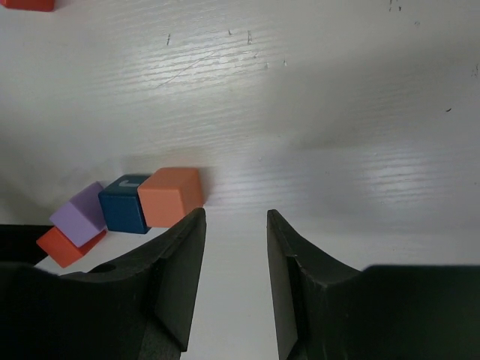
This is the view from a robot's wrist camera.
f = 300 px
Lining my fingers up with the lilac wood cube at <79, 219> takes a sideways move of 11.0 cm left.
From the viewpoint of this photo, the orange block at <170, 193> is 17.6 cm away.
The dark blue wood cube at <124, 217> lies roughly 8.6 cm from the fingertips.
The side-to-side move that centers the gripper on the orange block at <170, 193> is 4.0 cm left.
